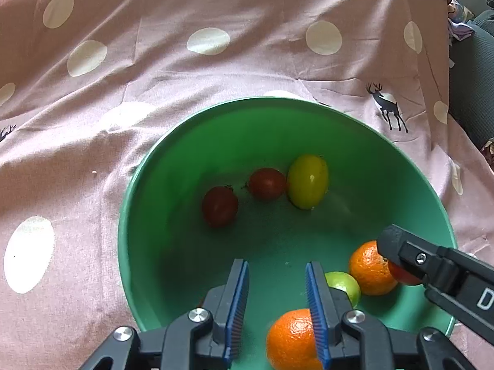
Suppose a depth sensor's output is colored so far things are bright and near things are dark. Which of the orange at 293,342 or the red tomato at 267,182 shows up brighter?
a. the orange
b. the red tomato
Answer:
b
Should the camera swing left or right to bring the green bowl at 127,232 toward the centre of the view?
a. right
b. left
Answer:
b
